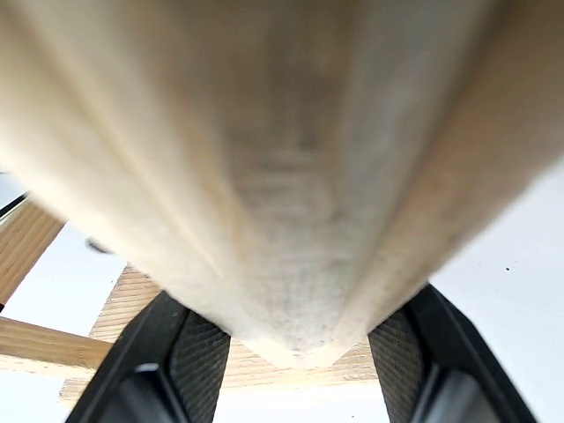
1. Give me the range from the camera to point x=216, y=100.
The depth is 1.4 inches.
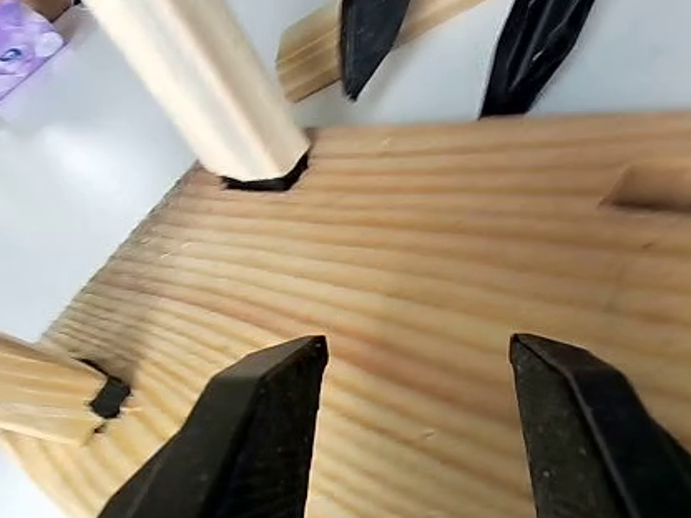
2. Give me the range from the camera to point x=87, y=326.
The depth is 8.8 inches.
